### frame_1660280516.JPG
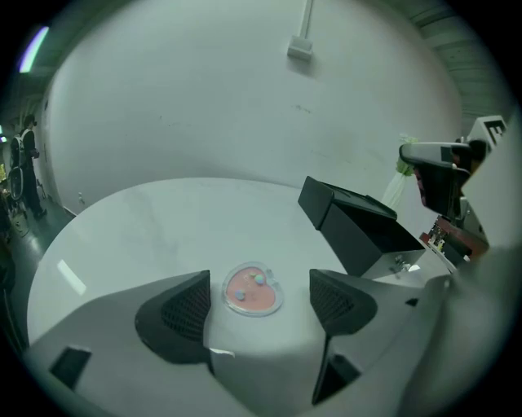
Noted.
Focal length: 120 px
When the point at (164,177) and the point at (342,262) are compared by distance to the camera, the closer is the point at (342,262).
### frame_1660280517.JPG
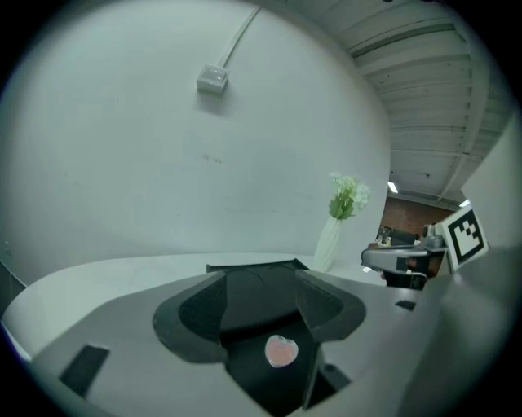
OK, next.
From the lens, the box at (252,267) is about 28 centimetres away.
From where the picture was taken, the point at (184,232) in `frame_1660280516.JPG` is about 16 centimetres away.
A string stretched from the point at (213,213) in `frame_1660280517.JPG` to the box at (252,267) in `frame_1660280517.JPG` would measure 23 centimetres.
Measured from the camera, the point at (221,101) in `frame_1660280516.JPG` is 38 centimetres away.
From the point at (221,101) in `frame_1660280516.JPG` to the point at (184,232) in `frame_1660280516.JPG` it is 51 centimetres.
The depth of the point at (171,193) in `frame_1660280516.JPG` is 25 centimetres.
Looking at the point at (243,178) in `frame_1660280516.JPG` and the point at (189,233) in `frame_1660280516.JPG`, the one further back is the point at (243,178) in `frame_1660280516.JPG`.
